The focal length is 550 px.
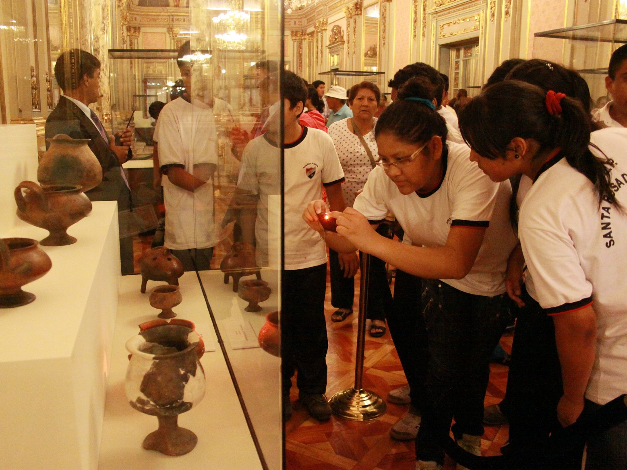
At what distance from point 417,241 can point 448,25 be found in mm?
8930

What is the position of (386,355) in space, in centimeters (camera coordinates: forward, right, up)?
(340, 45, -74)

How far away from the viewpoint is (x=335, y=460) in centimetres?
230

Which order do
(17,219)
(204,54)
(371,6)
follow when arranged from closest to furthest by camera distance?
(17,219) < (204,54) < (371,6)

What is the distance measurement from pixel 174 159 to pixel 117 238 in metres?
0.52

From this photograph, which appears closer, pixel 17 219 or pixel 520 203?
pixel 520 203

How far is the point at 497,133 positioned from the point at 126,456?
4.19 feet

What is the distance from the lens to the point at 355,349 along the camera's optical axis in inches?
138

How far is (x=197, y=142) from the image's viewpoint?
276cm

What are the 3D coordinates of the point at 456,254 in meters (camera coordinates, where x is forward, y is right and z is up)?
(1.72, 0.44, -0.06)

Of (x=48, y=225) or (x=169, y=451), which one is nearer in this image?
(x=169, y=451)

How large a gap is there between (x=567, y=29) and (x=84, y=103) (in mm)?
4003

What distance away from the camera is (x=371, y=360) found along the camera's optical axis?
10.9 feet

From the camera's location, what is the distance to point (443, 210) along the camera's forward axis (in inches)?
74.7

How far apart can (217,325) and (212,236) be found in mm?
562

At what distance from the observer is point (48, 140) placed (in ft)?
8.47

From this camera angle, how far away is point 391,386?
2995 mm

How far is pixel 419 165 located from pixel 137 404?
3.61ft

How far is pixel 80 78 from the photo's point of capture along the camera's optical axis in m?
3.26

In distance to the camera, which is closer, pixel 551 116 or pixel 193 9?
pixel 551 116

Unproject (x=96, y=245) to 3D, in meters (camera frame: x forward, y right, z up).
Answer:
(1.99, -0.78, -0.04)

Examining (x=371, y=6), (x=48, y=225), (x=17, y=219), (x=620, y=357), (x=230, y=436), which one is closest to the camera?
(x=620, y=357)

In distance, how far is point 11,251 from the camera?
4.05ft
